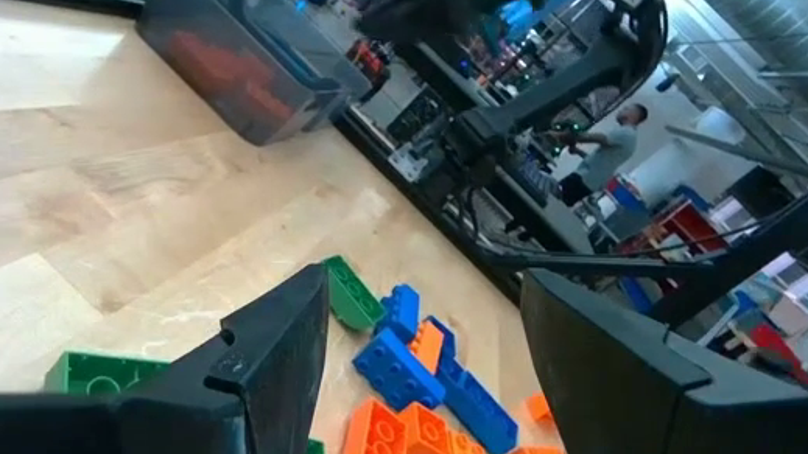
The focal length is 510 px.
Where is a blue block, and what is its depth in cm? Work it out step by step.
Pixel: (386, 361)
Opposite edges: (368, 344), (425, 406)
Size in the image = √((425 − 368)² + (406 − 344)²) = 84 px
Physical size ≈ 6.0 cm
Distance = focal length × physical size ÷ size in the image = 510 × 6.0 ÷ 84 = 36.4 cm
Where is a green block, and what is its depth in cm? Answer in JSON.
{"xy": [84, 373], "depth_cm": 20.4}
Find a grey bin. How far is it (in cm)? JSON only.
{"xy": [231, 33], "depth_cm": 47.9}
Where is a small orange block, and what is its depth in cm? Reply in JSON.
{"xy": [427, 344], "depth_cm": 40.8}
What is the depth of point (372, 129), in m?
0.82
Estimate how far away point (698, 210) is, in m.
4.57
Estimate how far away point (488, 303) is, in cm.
67.7
